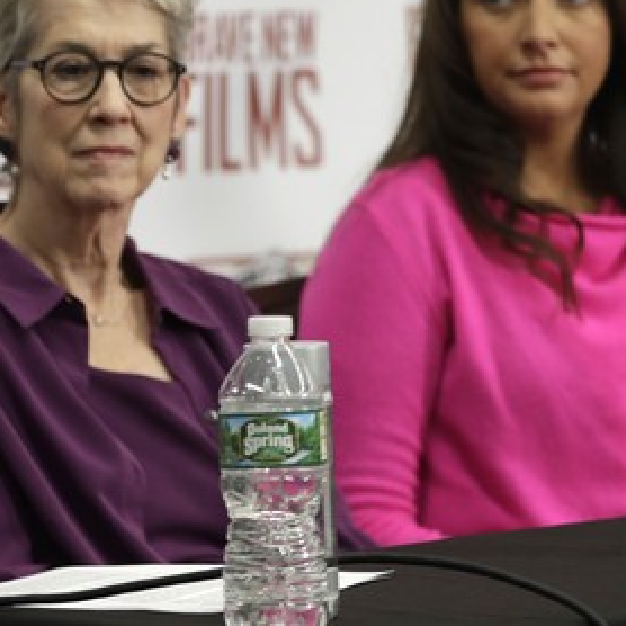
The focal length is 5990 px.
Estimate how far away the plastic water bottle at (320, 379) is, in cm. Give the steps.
Edges: (297, 339), (336, 614)
Actual span: about 17.8 cm
Span in pixels = sqrt((336 - 297)^2 + (614 - 339)^2) = 278 px
Depth = focal length * actual span / span in pixels = 5990 * 17.8 / 278 = 383.5 cm
